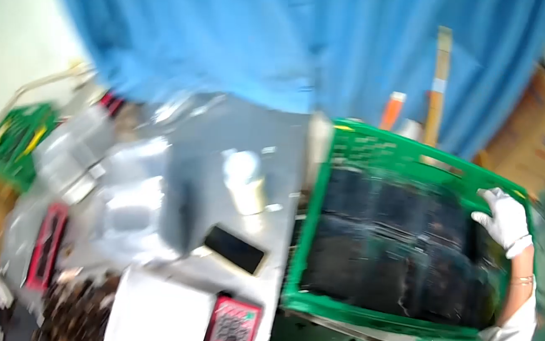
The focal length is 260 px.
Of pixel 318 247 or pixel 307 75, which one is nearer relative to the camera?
pixel 318 247

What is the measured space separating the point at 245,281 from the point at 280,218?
0.179 meters

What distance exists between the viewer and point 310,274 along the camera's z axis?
479 mm

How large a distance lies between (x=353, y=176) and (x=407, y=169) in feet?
0.519

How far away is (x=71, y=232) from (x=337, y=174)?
0.856 m

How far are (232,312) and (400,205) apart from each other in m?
0.450

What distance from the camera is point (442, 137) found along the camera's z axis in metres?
0.848

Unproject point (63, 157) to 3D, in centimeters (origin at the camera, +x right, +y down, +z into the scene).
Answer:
(-64.0, -6.8, 59.9)

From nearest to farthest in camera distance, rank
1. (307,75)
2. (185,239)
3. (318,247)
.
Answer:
(318,247), (185,239), (307,75)

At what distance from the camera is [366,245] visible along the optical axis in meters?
0.500

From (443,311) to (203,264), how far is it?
58.6cm

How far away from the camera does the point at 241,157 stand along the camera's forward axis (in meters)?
0.522

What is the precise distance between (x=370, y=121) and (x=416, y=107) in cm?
19.4

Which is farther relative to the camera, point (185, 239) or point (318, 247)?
point (185, 239)

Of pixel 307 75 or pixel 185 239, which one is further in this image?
pixel 307 75

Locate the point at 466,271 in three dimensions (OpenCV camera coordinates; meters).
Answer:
(0.478, 0.223, 0.458)

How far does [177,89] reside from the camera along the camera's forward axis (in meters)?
0.981

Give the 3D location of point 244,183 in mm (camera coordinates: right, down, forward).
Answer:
(-61, 27, 555)

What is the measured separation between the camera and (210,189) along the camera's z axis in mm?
780

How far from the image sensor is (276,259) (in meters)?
0.574

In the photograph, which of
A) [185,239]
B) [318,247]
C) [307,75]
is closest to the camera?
[318,247]

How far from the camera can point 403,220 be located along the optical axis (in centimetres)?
53.3

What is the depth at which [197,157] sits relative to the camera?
2.616 feet
